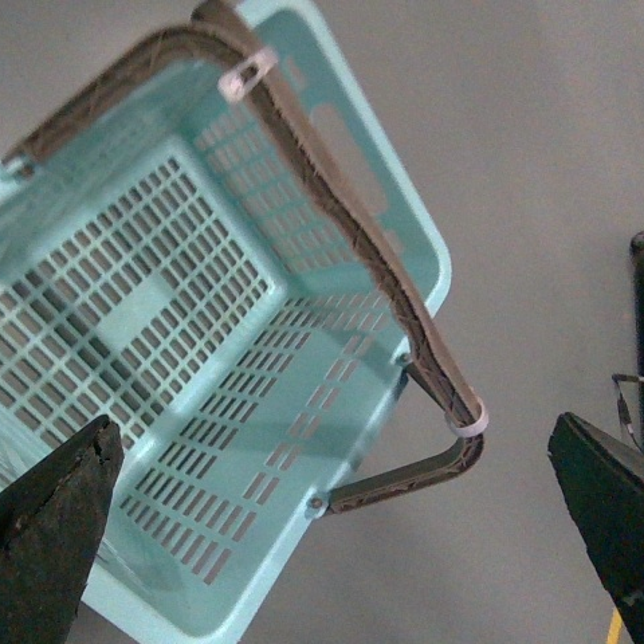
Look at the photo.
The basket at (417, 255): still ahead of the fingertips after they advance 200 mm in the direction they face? yes
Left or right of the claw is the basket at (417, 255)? My answer: right.
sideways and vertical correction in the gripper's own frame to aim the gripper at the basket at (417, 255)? Go 116 mm right and 118 mm down.
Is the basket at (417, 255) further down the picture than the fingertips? No.
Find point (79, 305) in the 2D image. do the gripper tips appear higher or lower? The gripper tips are lower in the 2D image.
